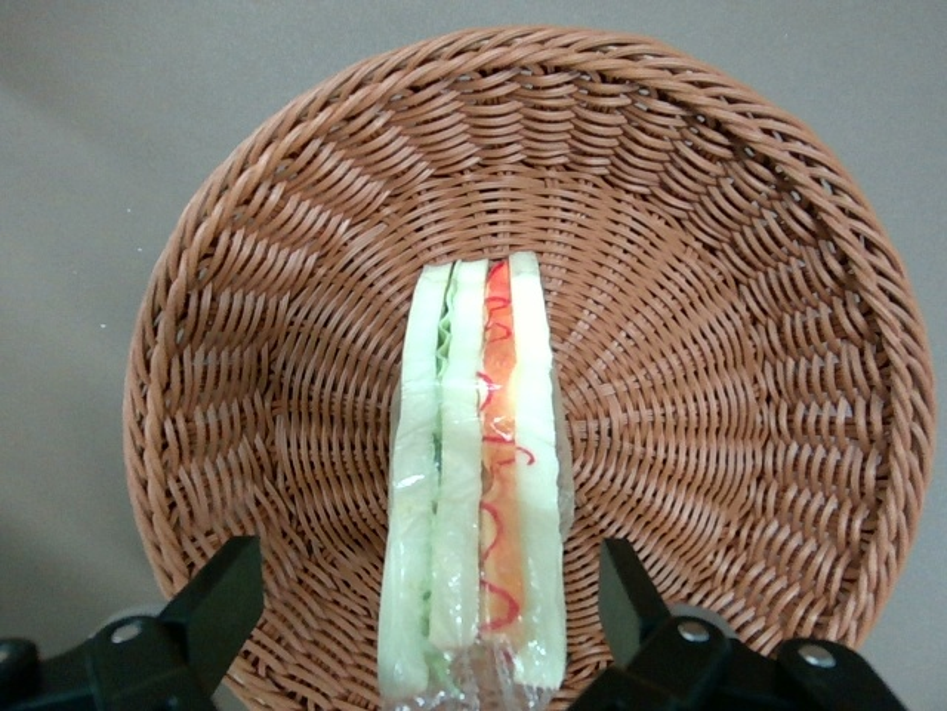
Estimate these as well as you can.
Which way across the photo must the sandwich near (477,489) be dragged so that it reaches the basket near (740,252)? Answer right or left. right
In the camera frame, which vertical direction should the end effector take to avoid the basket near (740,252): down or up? down
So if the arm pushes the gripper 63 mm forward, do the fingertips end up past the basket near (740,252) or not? No.
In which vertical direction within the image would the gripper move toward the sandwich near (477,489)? up
